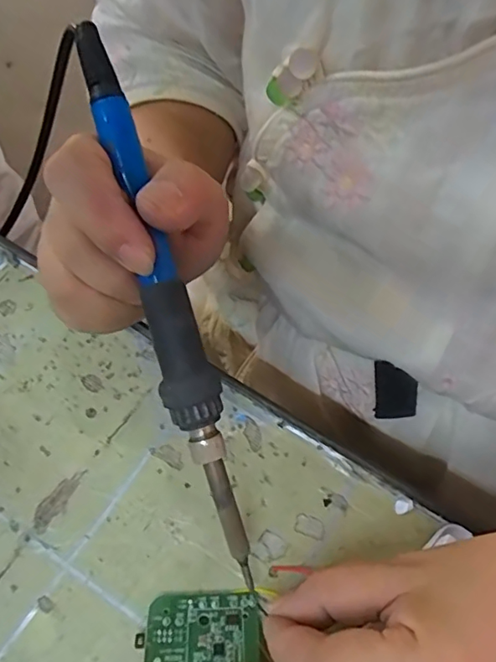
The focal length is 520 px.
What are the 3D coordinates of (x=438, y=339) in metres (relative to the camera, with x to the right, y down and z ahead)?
(0.091, 0.005, 0.250)

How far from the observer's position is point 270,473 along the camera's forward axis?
9.00 inches

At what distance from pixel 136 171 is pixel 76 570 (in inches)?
6.18

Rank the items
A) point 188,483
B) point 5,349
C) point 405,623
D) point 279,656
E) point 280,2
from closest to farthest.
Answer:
point 405,623 → point 279,656 → point 280,2 → point 188,483 → point 5,349

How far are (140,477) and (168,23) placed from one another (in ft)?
0.818

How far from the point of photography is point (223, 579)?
205mm

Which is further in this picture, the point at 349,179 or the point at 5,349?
the point at 5,349

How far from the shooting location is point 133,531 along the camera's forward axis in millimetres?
214

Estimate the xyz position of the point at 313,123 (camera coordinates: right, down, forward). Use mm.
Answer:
(26, -83, 217)

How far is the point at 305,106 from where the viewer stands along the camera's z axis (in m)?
0.214

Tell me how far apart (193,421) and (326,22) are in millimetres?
150

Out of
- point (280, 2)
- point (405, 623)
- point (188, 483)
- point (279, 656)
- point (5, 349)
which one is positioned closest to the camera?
point (405, 623)

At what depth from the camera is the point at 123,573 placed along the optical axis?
0.679ft

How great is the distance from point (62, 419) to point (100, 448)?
0.076 feet

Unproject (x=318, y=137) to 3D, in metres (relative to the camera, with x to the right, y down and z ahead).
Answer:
(0.029, -0.079, 0.220)

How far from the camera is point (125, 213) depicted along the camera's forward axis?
6.82 inches

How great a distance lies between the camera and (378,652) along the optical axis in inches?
5.50

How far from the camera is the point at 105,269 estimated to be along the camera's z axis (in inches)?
7.22

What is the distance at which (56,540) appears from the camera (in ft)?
0.691

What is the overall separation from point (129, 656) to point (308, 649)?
79 mm

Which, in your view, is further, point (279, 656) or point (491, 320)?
point (491, 320)

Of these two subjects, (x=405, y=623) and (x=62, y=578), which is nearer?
(x=405, y=623)

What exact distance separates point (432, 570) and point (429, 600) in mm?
15
